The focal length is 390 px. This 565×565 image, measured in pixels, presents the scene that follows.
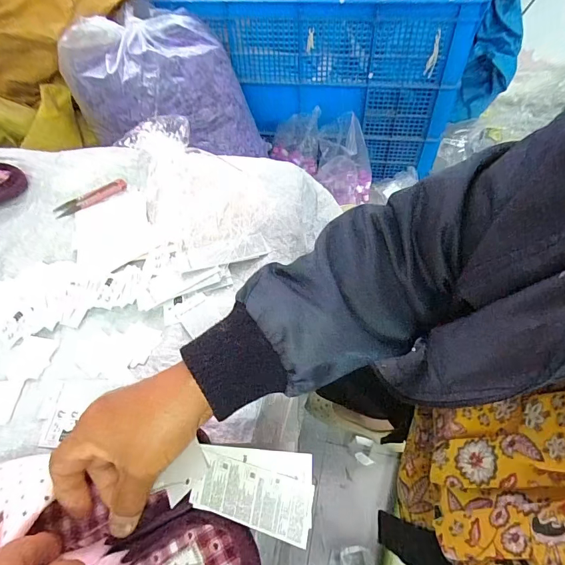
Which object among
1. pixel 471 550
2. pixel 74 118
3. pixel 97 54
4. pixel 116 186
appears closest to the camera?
pixel 471 550

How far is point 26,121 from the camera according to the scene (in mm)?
974

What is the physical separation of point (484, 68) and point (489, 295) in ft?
4.349

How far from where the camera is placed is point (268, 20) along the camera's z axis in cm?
96.5

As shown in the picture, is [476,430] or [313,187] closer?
[476,430]

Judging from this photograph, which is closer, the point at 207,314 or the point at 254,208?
the point at 207,314

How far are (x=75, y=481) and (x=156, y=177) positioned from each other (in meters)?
0.377

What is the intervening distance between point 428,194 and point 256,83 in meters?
0.985

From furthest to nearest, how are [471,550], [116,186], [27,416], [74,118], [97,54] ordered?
1. [74,118]
2. [97,54]
3. [116,186]
4. [27,416]
5. [471,550]

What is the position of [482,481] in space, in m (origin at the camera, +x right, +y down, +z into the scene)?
(0.120, 0.119, 0.233)

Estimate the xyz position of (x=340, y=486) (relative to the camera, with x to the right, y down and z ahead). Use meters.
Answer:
(0.118, 0.418, 0.800)

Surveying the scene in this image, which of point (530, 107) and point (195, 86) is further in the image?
point (530, 107)

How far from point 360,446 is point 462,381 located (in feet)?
2.204

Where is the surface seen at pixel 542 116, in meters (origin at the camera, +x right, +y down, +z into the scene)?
(0.998, -0.635, 1.496)

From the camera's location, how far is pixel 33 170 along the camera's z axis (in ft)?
1.902

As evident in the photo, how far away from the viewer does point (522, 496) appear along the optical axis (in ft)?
0.697

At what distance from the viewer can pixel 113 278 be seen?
45.1 cm

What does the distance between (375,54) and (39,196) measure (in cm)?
93.1

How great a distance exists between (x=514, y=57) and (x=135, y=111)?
1.173 metres

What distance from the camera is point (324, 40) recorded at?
1.022 meters

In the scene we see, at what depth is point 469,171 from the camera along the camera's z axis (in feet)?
0.875

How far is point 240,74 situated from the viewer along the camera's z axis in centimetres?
107.7

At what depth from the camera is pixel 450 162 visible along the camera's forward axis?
1330mm
